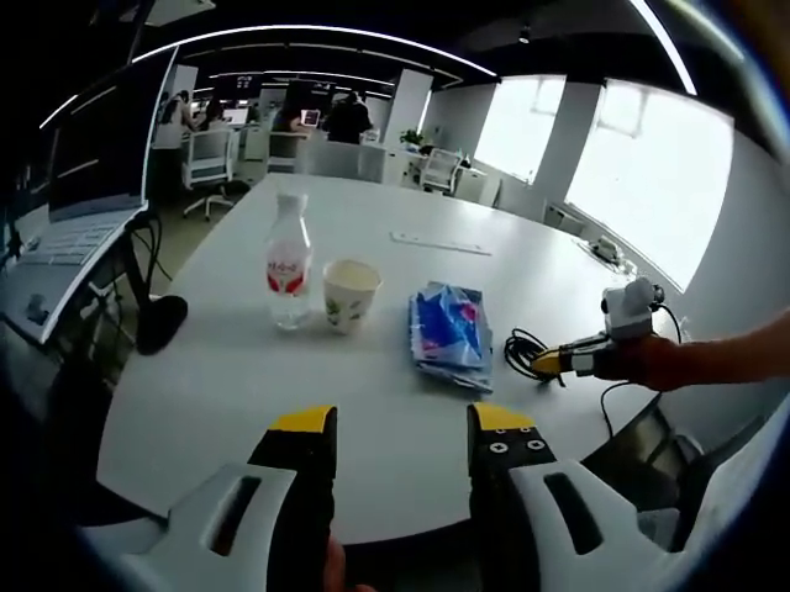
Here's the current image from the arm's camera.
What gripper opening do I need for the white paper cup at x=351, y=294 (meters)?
about 0.058 meters
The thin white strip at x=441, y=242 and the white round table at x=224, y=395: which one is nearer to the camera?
the white round table
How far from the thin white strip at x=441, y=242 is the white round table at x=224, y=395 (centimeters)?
about 60.2 centimeters
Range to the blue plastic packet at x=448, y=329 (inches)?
about 13.0 inches
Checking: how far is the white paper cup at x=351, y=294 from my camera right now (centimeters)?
about 29.3 centimeters
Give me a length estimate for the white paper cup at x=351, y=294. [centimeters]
about 9.3 centimeters
